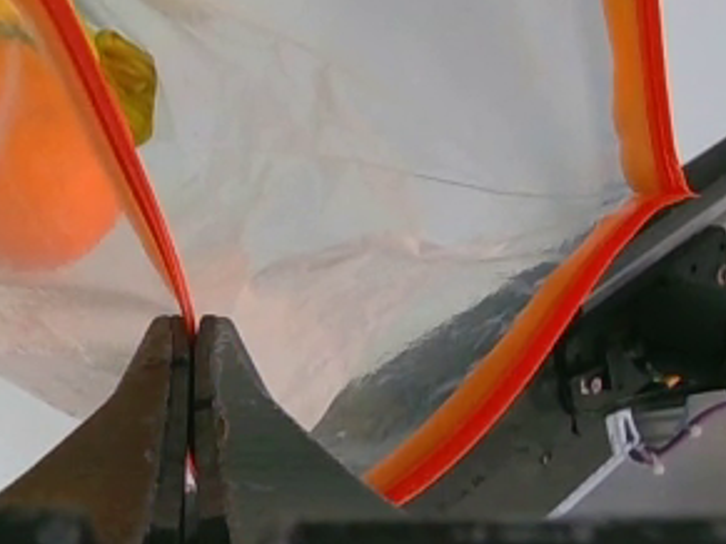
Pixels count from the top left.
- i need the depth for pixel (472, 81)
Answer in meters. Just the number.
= 0.547
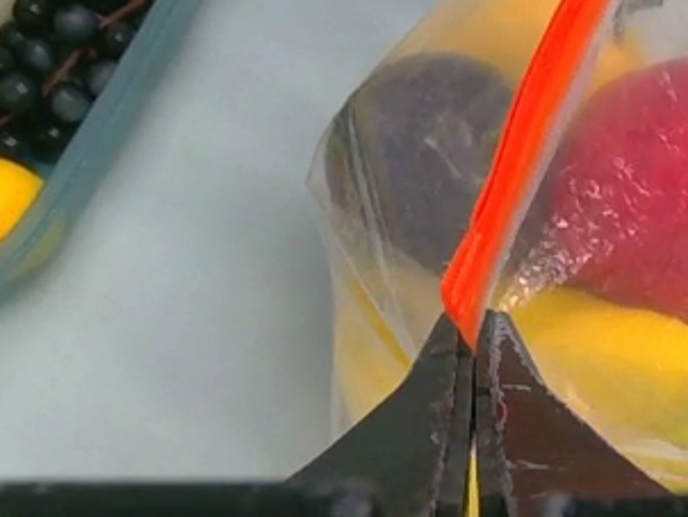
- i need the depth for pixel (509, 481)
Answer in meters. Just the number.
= 0.081
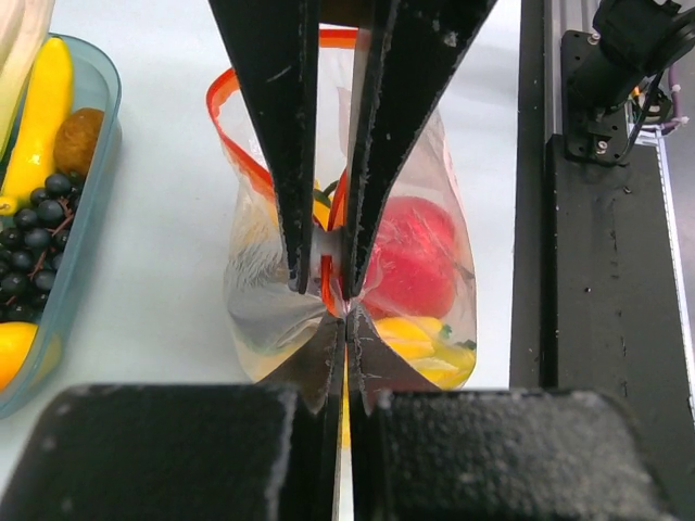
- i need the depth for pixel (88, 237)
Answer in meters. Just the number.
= 0.387
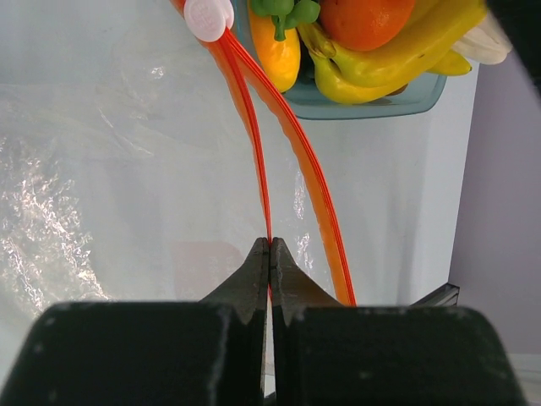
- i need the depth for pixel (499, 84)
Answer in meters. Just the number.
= 0.760
